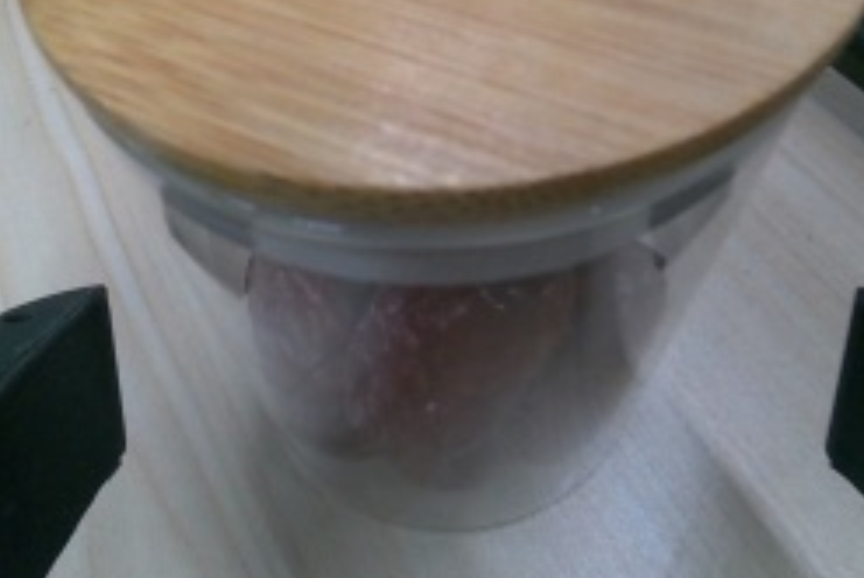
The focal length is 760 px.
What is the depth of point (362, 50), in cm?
4.8
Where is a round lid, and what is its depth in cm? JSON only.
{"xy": [397, 33], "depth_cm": 4.8}
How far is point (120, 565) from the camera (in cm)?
11.6
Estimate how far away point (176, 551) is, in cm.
11.7
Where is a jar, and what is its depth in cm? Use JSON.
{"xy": [445, 61], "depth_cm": 4.7}
